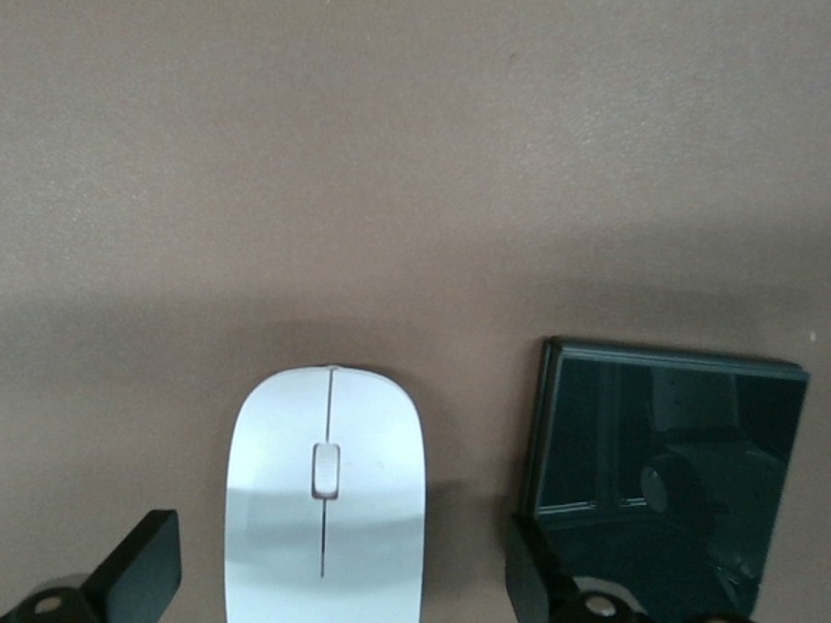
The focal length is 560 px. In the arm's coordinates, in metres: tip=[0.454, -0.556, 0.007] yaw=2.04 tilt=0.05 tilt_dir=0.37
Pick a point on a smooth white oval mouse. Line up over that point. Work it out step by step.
Smooth white oval mouse: at (327, 521)
Where the gripper would land: (343, 546)
Gap right in the picture: about -0.004 m
Gap up in the picture: about 0.013 m
Picture right, in the arm's axes = (cos(yaw), sin(yaw)) = (cos(2.04), sin(2.04)) = (-0.452, 0.892)
Picture up, in the arm's axes = (-sin(yaw), cos(yaw)) = (-0.892, -0.452)
Move = gap right * picture right + gap up * picture up = -0.004 * (-0.452, 0.892) + 0.013 * (-0.892, -0.452) = (-0.010, -0.009) m
New position = tip + move = (0.454, -0.556) + (-0.010, -0.009) = (0.444, -0.565) m
Distance to move = sqrt((-0.010)^2 + (-0.009)^2) = 0.013 m
Already lined up (within 0.02 m)? 0.013 < 0.02, so yes
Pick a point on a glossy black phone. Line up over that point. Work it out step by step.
Glossy black phone: at (662, 451)
Where the gripper would land: (343, 546)
Gap right in the picture: about 0.092 m
Gap up in the picture: about 0.029 m
Picture right, in the arm's axes = (cos(yaw), sin(yaw)) = (cos(2.04), sin(2.04)) = (-0.452, 0.892)
Picture up, in the arm's axes = (-sin(yaw), cos(yaw)) = (-0.892, -0.452)
Move = gap right * picture right + gap up * picture up = 0.092 * (-0.452, 0.892) + 0.029 * (-0.892, -0.452) = (-0.067, 0.069) m
New position = tip + move = (0.454, -0.556) + (-0.067, 0.069) = (0.387, -0.487) m
Distance to move = sqrt((-0.067)^2 + 0.069^2) = 0.096 m
Already lined up (within 0.02 m)? 0.096 >= 0.02, so no
